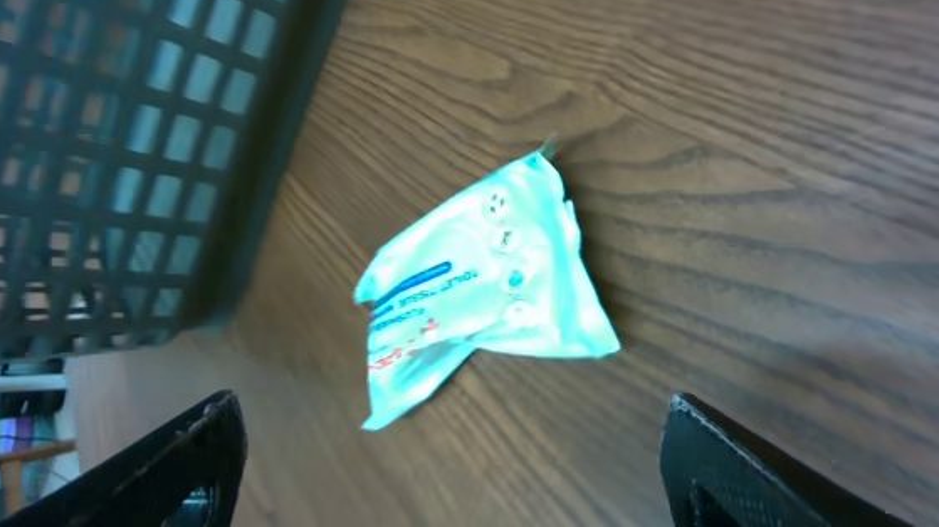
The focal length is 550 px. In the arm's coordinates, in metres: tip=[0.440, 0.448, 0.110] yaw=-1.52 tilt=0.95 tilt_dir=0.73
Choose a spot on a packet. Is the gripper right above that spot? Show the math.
Packet: at (481, 287)
Spot straight below the gripper: (676, 397)
Error right in the picture ≈ -0.062 m
Error up in the picture ≈ 0.038 m
Picture right, in the arm's axes = (cos(yaw), sin(yaw)) = (cos(-1.52), sin(-1.52)) = (0.051, -0.999)
Picture up, in the arm's axes = (-sin(yaw), cos(yaw)) = (0.999, 0.051)
Move = error right × picture right + error up × picture up = -0.062 × (0.051, -0.999) + 0.038 × (0.999, 0.051) = (0.035, 0.064) m
New position = tip + move = (0.440, 0.448) + (0.035, 0.064) = (0.475, 0.512) m
Length of the move = √(0.035² + 0.064²) = 0.073 m
Lined up (within 0.02 m)? 0.073 ≥ 0.02, so no
